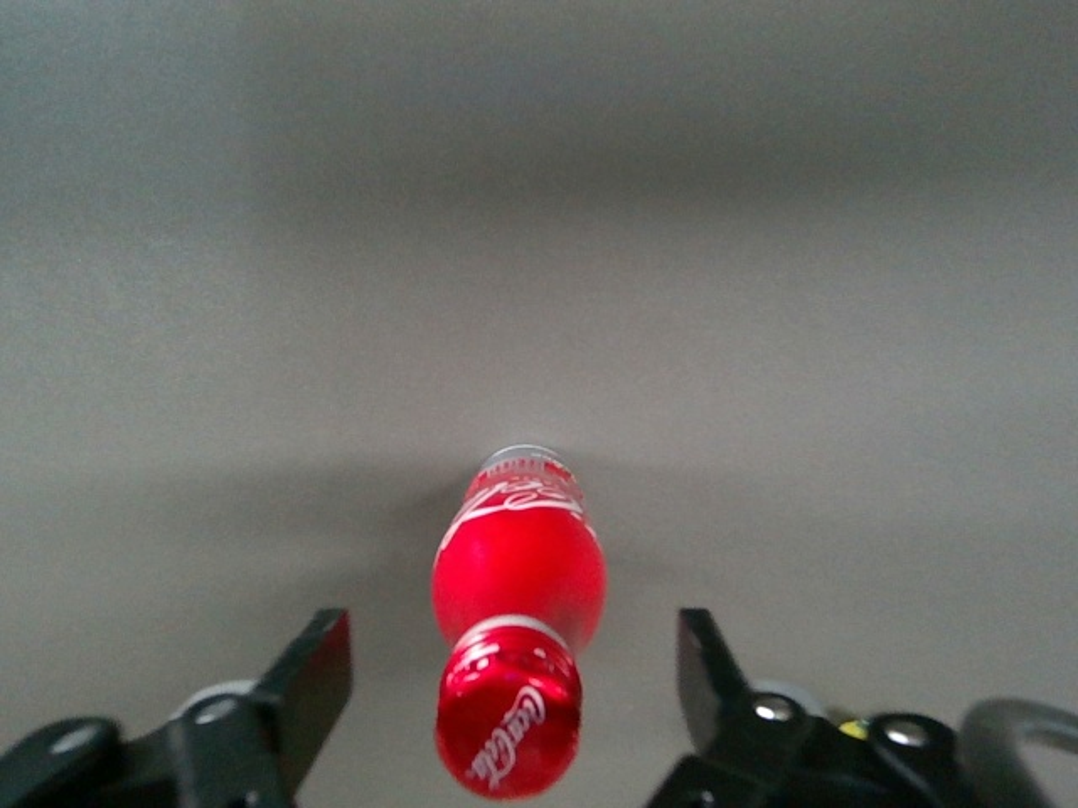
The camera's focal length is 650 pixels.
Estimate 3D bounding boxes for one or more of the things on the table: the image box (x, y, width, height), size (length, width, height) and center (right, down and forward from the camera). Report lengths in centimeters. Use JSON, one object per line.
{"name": "red Coca-Cola bottle", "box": [433, 446, 172, 354], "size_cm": [4.4, 4.0, 16.9], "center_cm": [-0.6, 4.2, 20.1]}

